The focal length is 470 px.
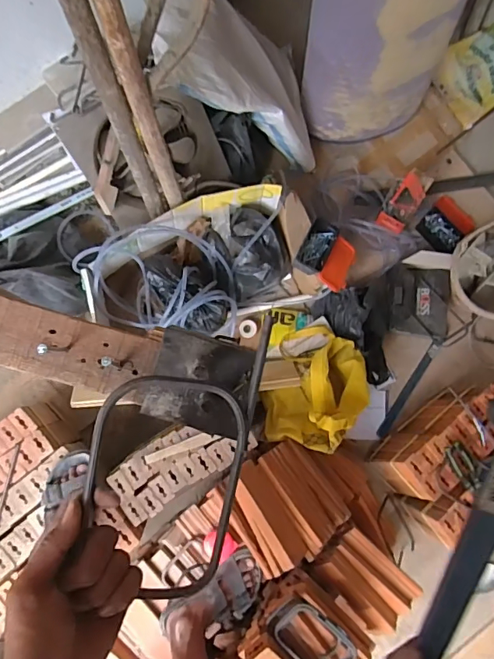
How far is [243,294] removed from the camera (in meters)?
1.239

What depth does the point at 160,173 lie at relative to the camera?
3.476ft

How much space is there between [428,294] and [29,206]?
1167 mm

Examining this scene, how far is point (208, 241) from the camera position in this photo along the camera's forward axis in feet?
4.003

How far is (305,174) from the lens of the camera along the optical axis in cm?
144.5

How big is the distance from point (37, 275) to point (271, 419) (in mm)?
689

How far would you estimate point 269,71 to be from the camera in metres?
1.282

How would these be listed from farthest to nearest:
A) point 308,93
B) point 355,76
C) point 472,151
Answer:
point 472,151 → point 308,93 → point 355,76

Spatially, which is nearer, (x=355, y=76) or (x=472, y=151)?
(x=355, y=76)

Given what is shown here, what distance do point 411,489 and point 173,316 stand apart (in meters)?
0.750

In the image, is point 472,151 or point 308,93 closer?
point 308,93

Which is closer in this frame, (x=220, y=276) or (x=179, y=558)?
(x=179, y=558)

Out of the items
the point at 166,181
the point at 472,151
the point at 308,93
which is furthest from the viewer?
the point at 472,151

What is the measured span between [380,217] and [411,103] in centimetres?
34.1

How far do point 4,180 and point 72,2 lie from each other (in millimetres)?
730

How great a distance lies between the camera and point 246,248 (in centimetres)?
124.7

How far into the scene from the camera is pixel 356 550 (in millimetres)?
1101

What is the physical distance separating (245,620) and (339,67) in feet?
4.529

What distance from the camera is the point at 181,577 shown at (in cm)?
109.7

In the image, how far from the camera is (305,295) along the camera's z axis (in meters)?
1.383

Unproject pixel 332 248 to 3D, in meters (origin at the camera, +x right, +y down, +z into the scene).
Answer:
(0.228, -0.217, 1.250)

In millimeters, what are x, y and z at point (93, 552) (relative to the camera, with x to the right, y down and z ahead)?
(-106, 153, 321)

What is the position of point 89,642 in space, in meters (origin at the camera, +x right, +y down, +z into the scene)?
(-0.106, 0.210, 0.315)
